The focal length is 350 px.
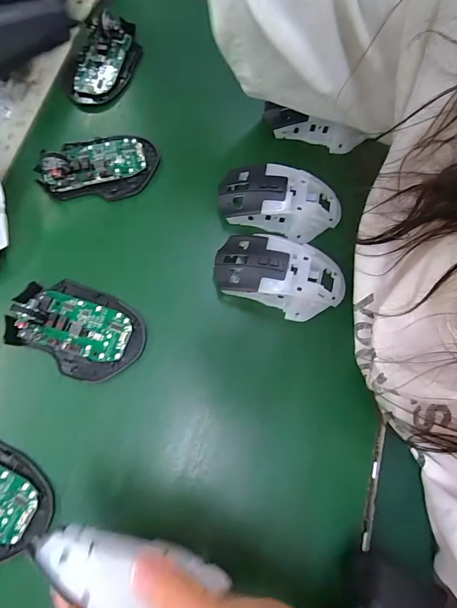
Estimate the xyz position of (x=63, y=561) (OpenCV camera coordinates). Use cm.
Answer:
(-8.6, 13.5, 18.2)

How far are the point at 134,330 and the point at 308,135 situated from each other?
263 millimetres

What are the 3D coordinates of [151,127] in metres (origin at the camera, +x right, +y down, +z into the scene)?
(-0.106, -0.243, 0.479)

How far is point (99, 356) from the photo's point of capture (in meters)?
0.290

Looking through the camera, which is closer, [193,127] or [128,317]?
[128,317]

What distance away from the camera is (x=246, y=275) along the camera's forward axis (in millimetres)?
292

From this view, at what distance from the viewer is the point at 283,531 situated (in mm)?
275

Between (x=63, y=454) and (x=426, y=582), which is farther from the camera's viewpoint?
(x=63, y=454)

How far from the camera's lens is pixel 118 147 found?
35.1cm

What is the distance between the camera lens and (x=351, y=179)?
0.366 meters

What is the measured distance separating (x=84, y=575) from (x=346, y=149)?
402 millimetres

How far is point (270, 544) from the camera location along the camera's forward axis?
0.271 m

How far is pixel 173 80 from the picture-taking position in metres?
0.436

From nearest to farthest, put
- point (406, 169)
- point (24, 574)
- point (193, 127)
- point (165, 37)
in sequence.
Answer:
point (406, 169) < point (24, 574) < point (165, 37) < point (193, 127)

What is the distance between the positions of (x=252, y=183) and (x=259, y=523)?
290 millimetres

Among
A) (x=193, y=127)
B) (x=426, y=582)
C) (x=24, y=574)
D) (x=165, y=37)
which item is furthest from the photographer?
(x=193, y=127)

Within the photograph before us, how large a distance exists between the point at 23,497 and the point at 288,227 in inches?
12.20

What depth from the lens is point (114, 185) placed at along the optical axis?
0.344m

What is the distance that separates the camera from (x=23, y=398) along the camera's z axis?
0.980 ft

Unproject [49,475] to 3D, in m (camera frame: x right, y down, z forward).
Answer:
(-0.140, 0.134, 0.271)

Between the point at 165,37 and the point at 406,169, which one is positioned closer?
the point at 406,169

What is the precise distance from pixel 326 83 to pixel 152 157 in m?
0.178

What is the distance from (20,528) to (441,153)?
1.218 feet
